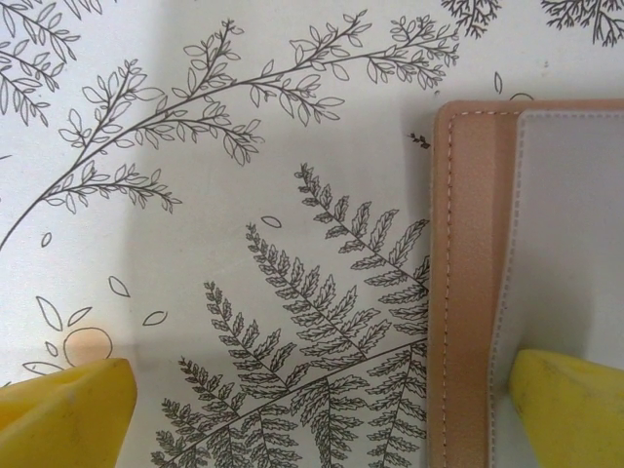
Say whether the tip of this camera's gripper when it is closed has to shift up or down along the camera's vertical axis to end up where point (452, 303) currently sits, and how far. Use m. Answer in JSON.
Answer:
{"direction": "up", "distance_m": 0.017}

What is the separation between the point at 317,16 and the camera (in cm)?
9.3

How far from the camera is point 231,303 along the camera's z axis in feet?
0.317

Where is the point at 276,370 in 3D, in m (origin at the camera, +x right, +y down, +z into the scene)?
(-0.010, 0.035, 0.097)

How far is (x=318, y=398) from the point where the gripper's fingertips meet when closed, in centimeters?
0.9

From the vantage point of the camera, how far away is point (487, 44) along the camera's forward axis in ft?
0.304

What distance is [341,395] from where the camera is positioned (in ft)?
0.319

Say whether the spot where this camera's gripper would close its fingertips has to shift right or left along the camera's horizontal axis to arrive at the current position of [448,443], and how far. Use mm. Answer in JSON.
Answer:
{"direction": "right", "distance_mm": 32}

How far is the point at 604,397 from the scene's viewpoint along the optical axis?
6.7 centimetres

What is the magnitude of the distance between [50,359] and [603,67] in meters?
0.158

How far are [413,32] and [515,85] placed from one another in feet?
0.093

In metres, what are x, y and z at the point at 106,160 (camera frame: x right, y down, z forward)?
(-0.053, -0.019, 0.095)

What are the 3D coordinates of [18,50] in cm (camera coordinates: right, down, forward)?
(-7.5, -4.6, 9.5)

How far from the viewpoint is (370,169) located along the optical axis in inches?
3.72

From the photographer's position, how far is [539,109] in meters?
0.087

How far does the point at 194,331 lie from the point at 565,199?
3.82 inches

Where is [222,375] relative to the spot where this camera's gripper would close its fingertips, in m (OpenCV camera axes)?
(-0.026, 0.002, 0.004)

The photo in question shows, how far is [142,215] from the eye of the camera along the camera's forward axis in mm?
96

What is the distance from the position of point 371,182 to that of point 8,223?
0.094m

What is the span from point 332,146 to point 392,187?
1.8 centimetres

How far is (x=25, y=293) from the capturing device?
0.319ft

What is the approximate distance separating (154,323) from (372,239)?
0.060m
